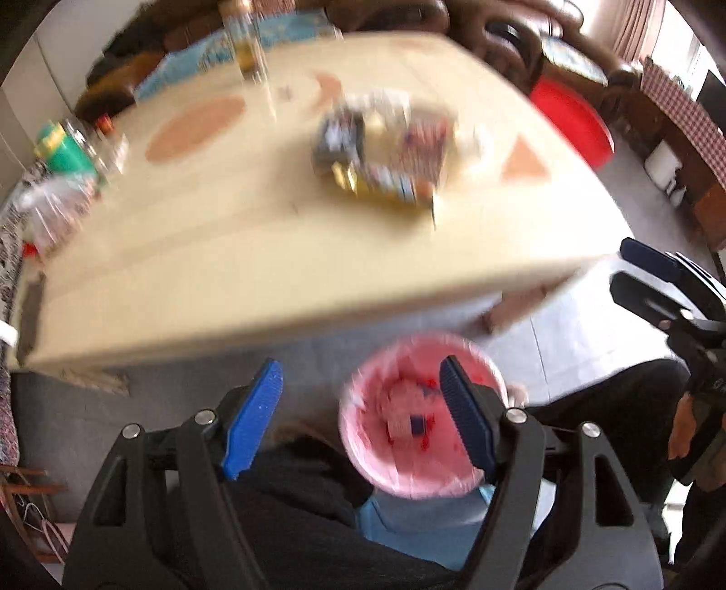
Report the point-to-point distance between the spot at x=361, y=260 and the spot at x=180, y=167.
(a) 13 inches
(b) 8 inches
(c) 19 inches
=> a
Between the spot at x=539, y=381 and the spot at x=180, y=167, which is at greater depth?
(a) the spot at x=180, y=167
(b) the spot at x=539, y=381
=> b
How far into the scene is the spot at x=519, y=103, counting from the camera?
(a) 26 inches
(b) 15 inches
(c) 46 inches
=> b
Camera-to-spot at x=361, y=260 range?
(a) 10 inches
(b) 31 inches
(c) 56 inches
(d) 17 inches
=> a
